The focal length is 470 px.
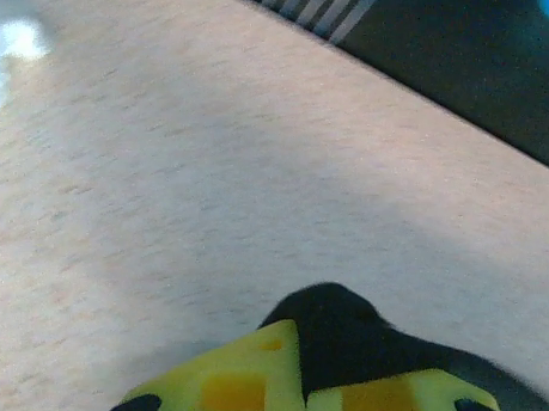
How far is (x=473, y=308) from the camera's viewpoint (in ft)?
1.338

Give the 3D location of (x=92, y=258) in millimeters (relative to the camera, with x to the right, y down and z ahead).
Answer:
(-111, 32, 292)

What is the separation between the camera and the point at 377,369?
0.238 ft

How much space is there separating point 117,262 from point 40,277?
0.043 metres

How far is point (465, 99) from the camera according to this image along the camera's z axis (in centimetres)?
47.0

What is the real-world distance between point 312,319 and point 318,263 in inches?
10.79

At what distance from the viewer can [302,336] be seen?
0.083 meters

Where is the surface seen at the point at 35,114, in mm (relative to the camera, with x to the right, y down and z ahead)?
(-155, -60, 305)

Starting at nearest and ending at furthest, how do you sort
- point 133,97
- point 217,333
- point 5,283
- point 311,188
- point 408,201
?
point 5,283
point 217,333
point 133,97
point 311,188
point 408,201

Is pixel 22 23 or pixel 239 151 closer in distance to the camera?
pixel 22 23

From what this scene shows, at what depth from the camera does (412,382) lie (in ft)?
0.226

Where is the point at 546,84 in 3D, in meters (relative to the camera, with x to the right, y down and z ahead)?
(0.263, -0.117, 0.428)

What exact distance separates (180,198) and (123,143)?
0.054 m

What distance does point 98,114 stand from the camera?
323 mm

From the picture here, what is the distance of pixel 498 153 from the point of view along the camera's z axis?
0.498 meters

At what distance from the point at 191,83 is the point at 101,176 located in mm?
105

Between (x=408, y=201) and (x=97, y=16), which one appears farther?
(x=408, y=201)

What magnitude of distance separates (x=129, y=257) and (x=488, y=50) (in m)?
0.355

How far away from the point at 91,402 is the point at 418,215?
0.959ft

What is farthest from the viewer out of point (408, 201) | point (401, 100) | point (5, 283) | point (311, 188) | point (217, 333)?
point (401, 100)

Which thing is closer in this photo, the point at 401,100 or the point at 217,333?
the point at 217,333

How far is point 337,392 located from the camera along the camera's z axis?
68 mm

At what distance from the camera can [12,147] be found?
0.293 metres
